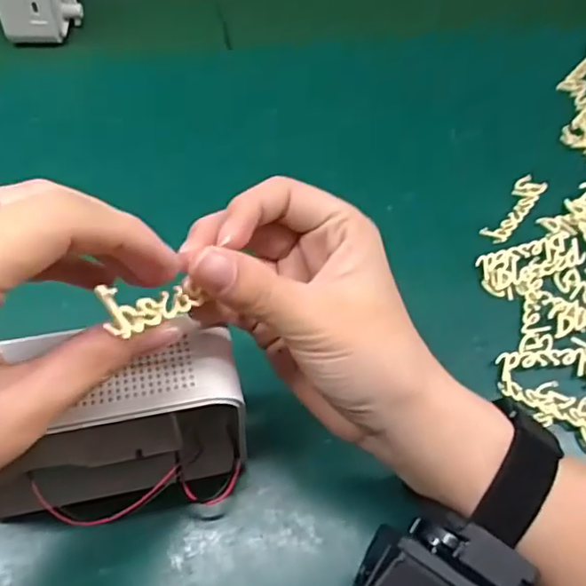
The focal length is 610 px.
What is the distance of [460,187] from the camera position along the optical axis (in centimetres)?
40.9

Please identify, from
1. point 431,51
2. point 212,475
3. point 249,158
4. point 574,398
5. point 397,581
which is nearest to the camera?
point 397,581

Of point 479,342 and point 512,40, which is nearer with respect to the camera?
point 479,342

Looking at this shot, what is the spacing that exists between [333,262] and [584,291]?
0.215 meters

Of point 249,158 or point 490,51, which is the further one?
point 490,51

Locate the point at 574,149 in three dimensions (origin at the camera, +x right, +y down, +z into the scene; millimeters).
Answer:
(203, -103, 436)

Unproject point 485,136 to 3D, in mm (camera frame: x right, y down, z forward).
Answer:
(140, -114, 442)

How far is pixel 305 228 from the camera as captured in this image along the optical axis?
0.238 metres

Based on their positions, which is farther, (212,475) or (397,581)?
(212,475)

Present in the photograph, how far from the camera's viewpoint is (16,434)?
16.4 centimetres

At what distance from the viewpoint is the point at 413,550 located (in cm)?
21.4

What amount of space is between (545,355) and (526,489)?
0.132m

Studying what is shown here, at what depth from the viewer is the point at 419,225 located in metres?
0.390

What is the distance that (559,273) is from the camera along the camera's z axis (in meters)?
0.377

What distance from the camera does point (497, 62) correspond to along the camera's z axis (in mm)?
489

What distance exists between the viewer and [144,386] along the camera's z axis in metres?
0.226

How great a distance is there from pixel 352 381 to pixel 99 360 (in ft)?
0.291

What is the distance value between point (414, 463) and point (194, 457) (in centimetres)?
10.6

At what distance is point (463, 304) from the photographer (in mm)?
370

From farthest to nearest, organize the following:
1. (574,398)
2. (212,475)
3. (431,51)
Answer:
(431,51) > (574,398) > (212,475)

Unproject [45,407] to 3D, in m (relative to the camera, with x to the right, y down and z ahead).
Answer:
(-0.069, 0.032, 0.170)

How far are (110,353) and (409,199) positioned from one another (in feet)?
0.888
